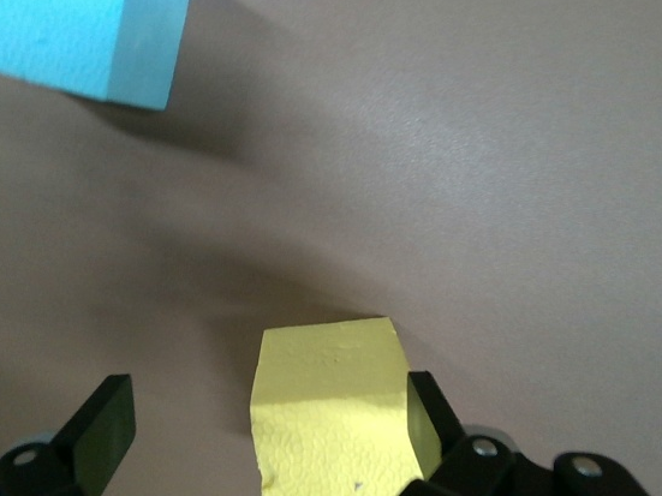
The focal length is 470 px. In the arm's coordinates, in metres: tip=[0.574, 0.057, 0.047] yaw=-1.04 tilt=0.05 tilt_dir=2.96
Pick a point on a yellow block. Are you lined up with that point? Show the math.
Yellow block: pixel (329, 406)
Spot straight below the gripper: (275, 352)
Error right in the picture ≈ 0.020 m
Error up in the picture ≈ -0.005 m
Picture right, in the arm's axes = (cos(yaw), sin(yaw)) = (cos(-1.04), sin(-1.04)) = (0.506, -0.862)
Picture up, in the arm's axes = (-sin(yaw), cos(yaw)) = (0.862, 0.506)
Move = error right × picture right + error up × picture up = 0.020 × (0.506, -0.862) + (-0.005) × (0.862, 0.506) = (0.006, -0.020) m
New position = tip + move = (0.574, 0.057) + (0.006, -0.020) = (0.580, 0.037) m
Length of the move = √(0.006² + (-0.020)²) = 0.021 m
Lined up (within 0.02 m)? 0.021 ≥ 0.02, so no
